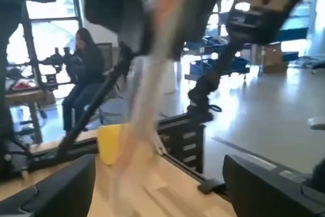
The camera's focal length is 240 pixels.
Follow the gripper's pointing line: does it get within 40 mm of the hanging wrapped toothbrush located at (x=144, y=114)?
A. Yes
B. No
A

